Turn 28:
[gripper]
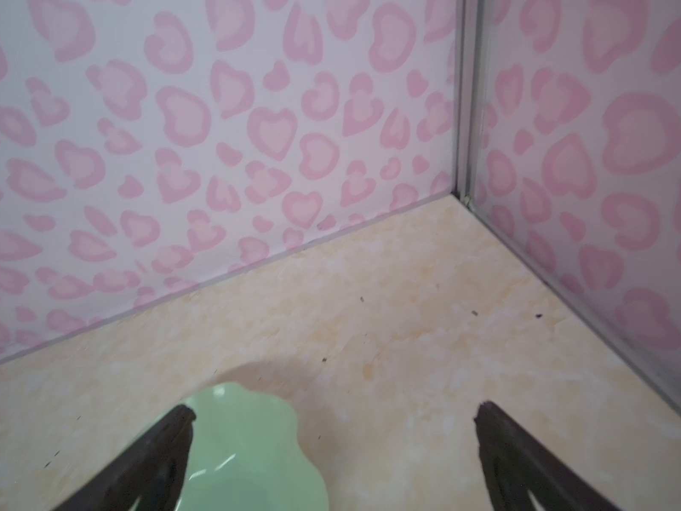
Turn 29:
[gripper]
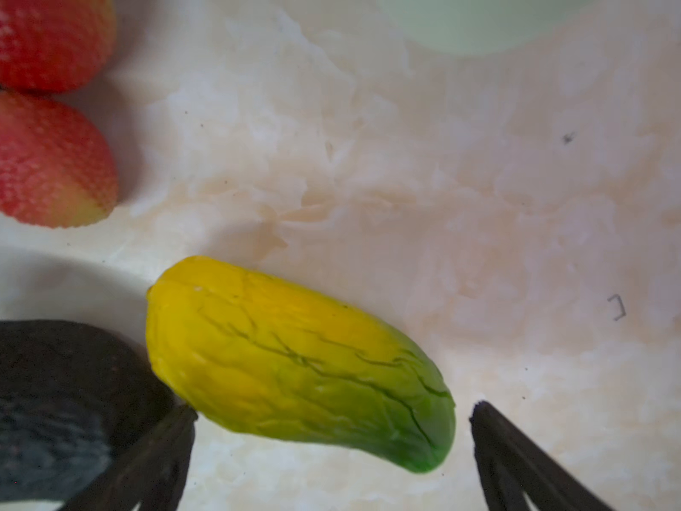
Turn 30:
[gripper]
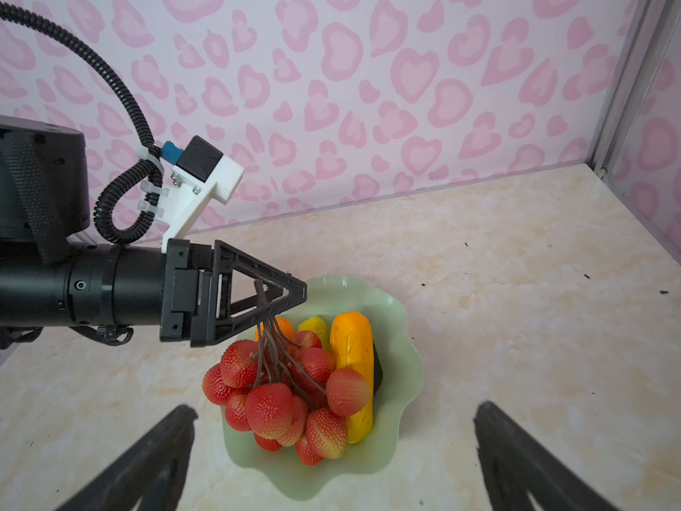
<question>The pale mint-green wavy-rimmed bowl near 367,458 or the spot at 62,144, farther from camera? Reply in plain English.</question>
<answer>The pale mint-green wavy-rimmed bowl near 367,458 is the more distant one.</answer>
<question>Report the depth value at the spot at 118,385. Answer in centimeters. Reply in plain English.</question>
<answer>It's 43.9 centimeters away.</answer>
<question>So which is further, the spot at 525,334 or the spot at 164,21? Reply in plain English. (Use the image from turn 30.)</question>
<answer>The spot at 164,21 is the farther one.</answer>
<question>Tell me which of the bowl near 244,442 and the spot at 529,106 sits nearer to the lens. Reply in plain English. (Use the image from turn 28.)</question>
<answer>That's the bowl near 244,442.</answer>
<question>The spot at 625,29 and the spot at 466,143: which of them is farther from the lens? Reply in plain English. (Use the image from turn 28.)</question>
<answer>the spot at 466,143</answer>
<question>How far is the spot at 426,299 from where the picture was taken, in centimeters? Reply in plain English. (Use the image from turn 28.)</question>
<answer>Looks like 38.9 centimeters.</answer>
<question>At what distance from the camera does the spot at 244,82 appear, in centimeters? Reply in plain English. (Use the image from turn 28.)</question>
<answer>That's 38.2 centimeters.</answer>
